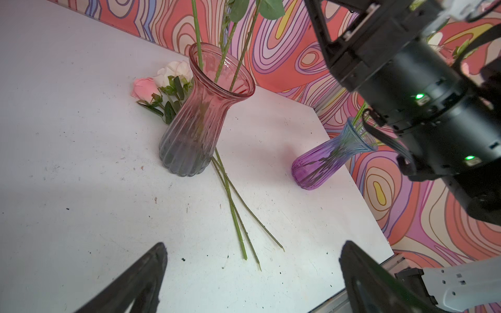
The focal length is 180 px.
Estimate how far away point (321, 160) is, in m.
0.497
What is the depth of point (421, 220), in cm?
63.0
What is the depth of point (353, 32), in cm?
14.1
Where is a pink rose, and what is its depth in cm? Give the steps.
Pixel: (145, 88)
Edge pixels: (143, 100), (150, 77)
Size in pixels = √((150 − 143)² + (100 − 77)²) = 24 px
Actual size ≈ 5.1 cm
Depth = focal length × actual size ÷ size in pixels = 180 × 5.1 ÷ 24 = 38.2 cm
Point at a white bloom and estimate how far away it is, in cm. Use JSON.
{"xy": [176, 68], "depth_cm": 44.9}
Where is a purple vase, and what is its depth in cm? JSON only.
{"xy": [319, 163], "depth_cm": 50.1}
